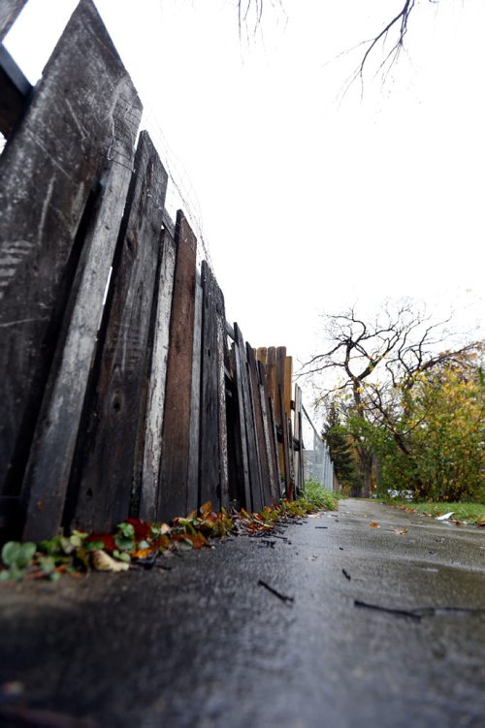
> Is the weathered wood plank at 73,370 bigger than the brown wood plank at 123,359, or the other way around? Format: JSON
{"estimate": "brown wood plank"}
